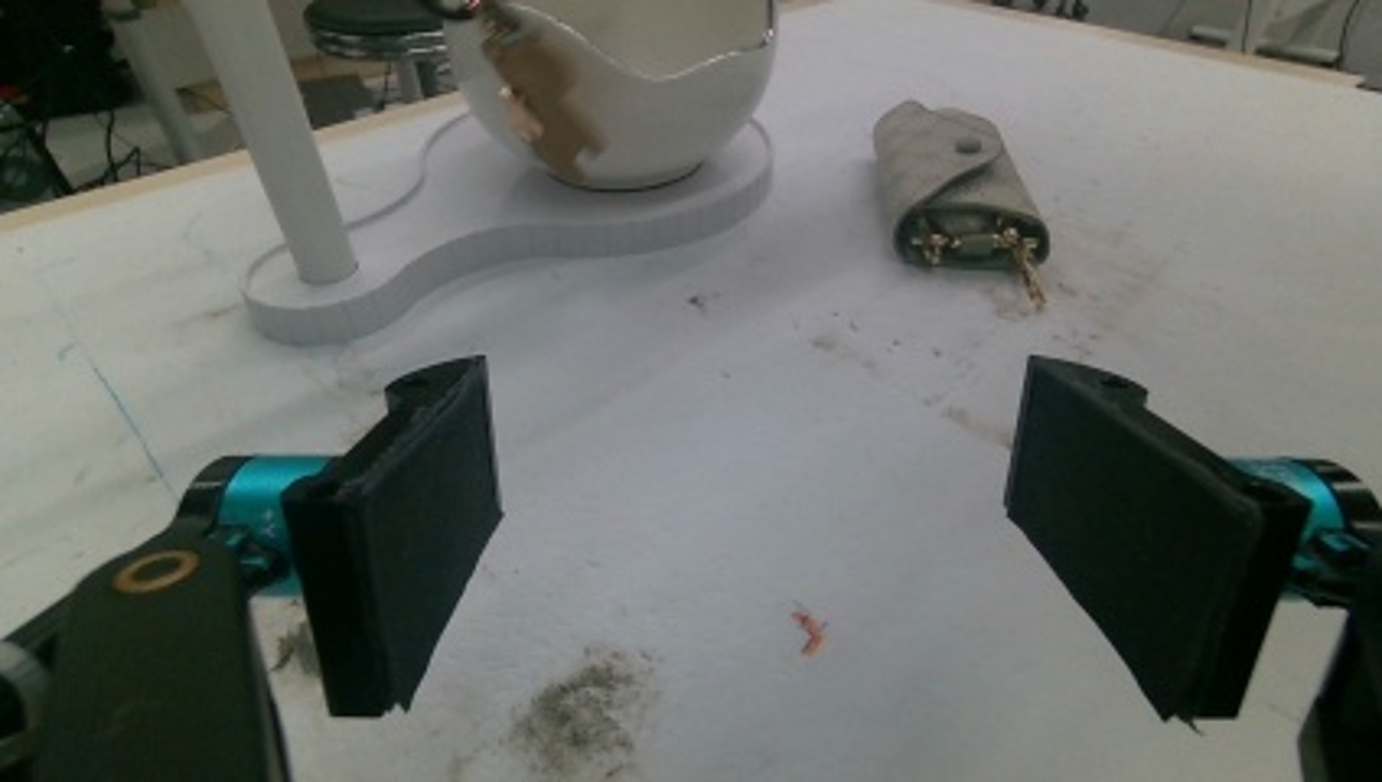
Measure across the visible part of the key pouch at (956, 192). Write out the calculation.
True span ≈ 7.2 cm
Edges: (876, 170), (1039, 215)
Apparent span = √((1039 − 876)² + (215 − 170)²) = 169 px
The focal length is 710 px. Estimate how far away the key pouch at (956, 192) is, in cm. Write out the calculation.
Depth = focal length × true span ÷ apparent span = 710 × 7.2 ÷ 169 = 30.2 cm
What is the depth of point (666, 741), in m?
0.144
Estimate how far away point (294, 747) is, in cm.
14.1
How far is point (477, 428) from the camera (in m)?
0.097
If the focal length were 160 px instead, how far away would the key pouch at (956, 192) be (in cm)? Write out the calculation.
Depth = focal length × true span ÷ apparent span = 160 × 7.2 ÷ 169 = 6.8 cm
